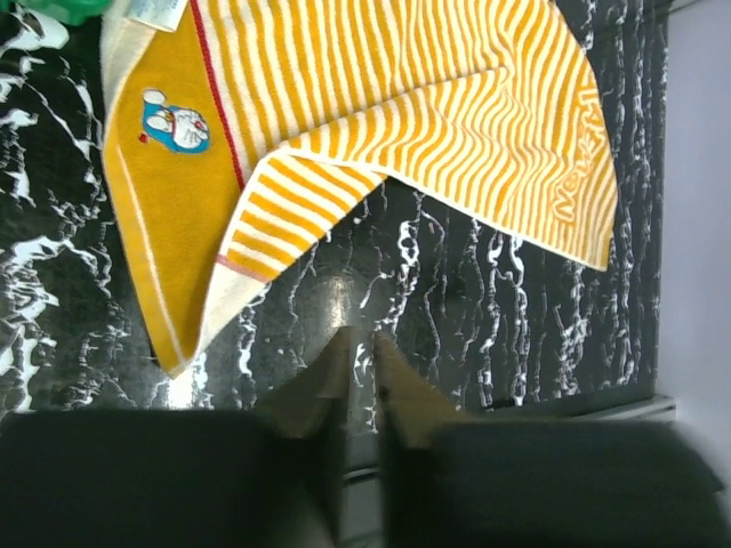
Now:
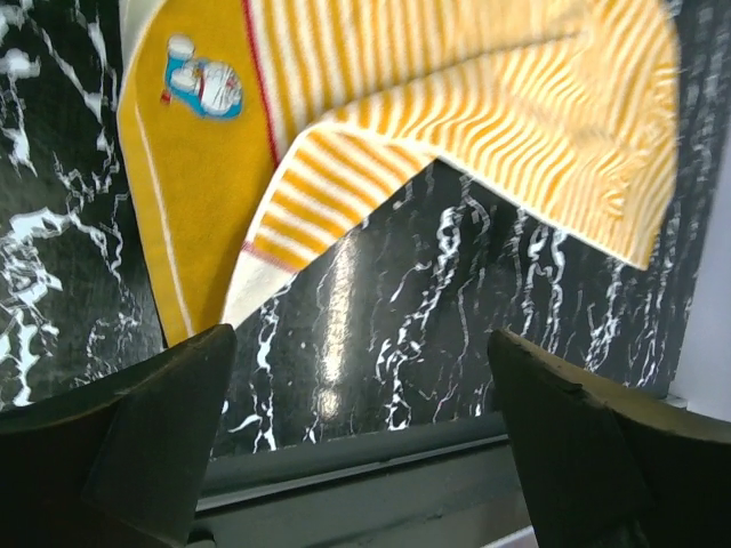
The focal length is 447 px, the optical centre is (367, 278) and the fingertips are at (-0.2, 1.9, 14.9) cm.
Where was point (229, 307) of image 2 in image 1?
[208, 313]
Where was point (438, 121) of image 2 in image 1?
[383, 144]
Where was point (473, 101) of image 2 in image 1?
[413, 125]
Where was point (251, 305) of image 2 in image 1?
[229, 312]
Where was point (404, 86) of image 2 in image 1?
[350, 116]
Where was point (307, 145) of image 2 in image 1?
[269, 170]
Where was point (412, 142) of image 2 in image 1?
[363, 163]
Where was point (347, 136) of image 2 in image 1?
[303, 160]
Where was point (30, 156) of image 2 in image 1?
[29, 192]
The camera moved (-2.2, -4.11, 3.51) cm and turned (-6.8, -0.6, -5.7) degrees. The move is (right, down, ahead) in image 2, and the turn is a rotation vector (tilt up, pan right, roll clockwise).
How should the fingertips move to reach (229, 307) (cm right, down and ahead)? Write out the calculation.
Match in image 1: (208, 313)
Lens distortion: small
With the camera's turn undone = (208, 313) rotated by (6.8, 0.6, 5.7) degrees = (213, 244)
Shift in y = 244 - 307 = -63 px
Pixels from centre = 244 - 278 = -34 px
Depth = (focal length · move down - pixels from centre · move ahead) / shift = (447 · (-4.11) - (-34) · 3.51) / (-63) = (-1837.17 - (-119.34)) / (-63) = -1717.83 / (-63) = 27.3 cm
Right of the camera = (x - centre x) · depth / focal length = (229 - 367) · 27.3 / 447 = -8.4 cm
Down from the camera = (y - centre y) · depth / focal length = (307 - 278) · 27.3 / 447 = 1.8 cm
From the fingertips = (right, down, depth) - fingertips = (-8.4, 1.8, 27.3) - (-0.2, 1.9, 14.9) = (-8.2, -0.1, 12.4) cm
Is that point where the fingertips would close? no
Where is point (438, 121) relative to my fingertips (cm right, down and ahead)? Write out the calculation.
Match in image 1: (383, 144)
Lens distortion: small
With the camera's turn undone = (383, 144) rotated by (6.8, 0.6, 5.7) degrees = (405, 86)
Shift in y = 86 - 121 = -35 px
Pixels from centre = 86 - 278 = -192 px
Depth = (focal length · move down - pixels from centre · move ahead) / shift = (447 · (-4.11) - (-192) · 3.51) / (-35) = (-1837.17 - (-673.92)) / (-35) = -1163.25 / (-35) = 33.2 cm
Right of the camera = (x - centre x) · depth / focal length = (438 - 367) · 33.2 / 447 = 5.3 cm
Down from the camera = (y - centre y) · depth / focal length = (121 - 278) · 33.2 / 447 = -11.7 cm
From the fingertips = (right, down, depth) - fingertips = (5.3, -11.7, 33.2) - (-0.2, 1.9, 14.9) = (5.5, -13.6, 18.3) cm
Is that point where the fingertips would close? no
